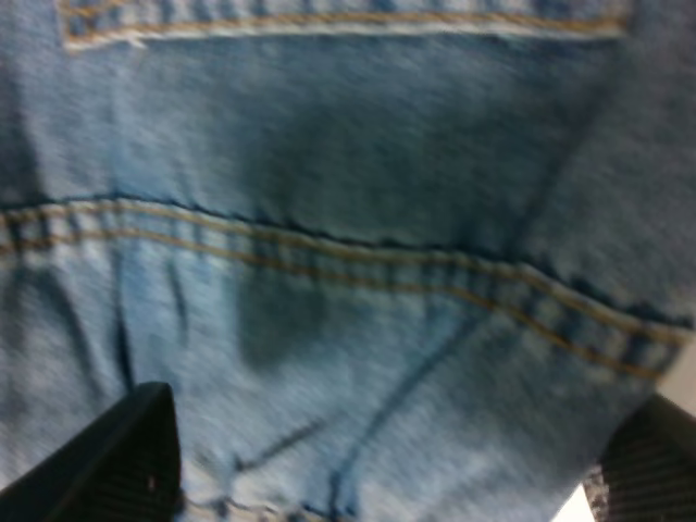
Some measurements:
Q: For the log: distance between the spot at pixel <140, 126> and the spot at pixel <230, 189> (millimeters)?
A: About 24 mm.
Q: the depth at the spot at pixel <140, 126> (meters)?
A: About 0.137 m.
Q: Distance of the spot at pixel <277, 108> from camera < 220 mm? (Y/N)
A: Y.
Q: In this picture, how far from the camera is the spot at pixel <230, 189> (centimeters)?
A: About 13.2 cm.
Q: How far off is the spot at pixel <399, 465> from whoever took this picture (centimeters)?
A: About 12.9 cm.
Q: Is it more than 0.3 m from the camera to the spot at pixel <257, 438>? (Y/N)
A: N.
